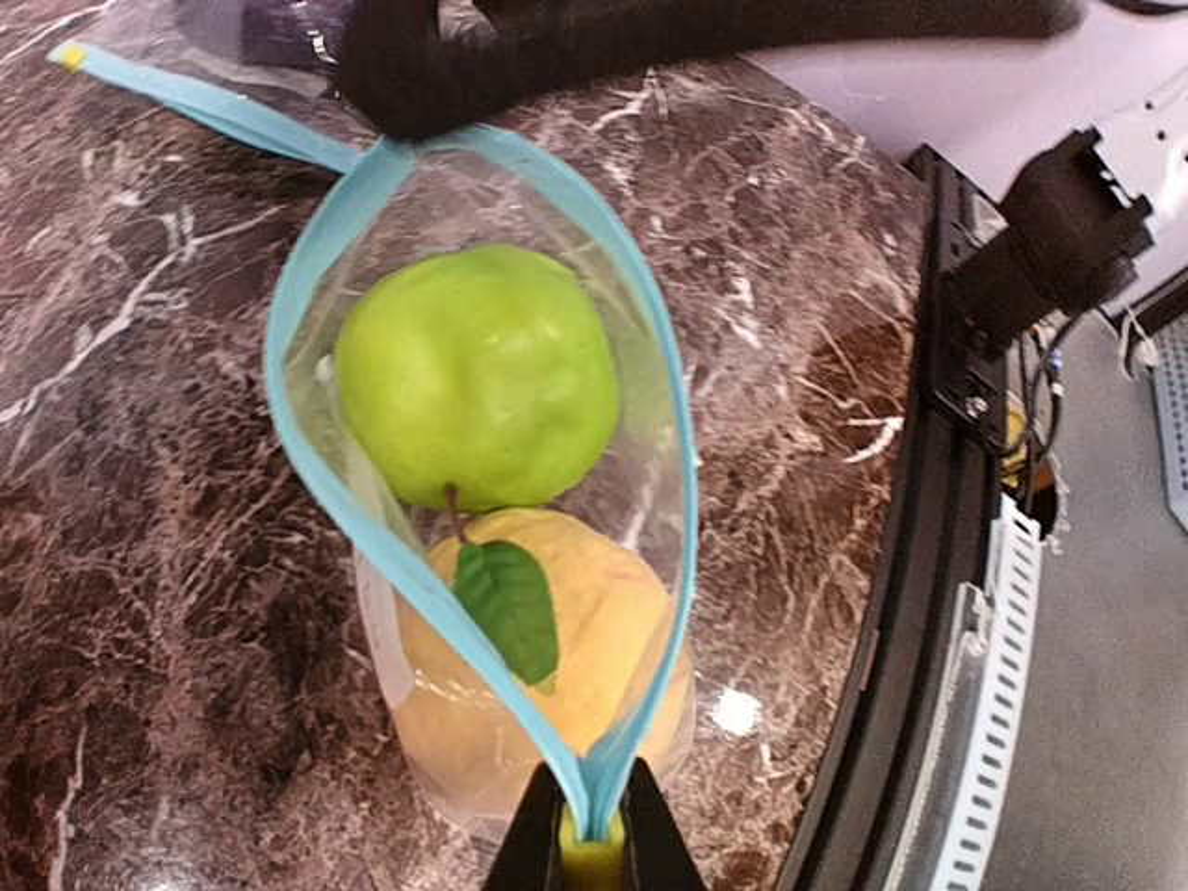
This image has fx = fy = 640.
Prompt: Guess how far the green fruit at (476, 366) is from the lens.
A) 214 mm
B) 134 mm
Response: B

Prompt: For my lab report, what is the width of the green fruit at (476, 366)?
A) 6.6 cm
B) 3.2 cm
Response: A

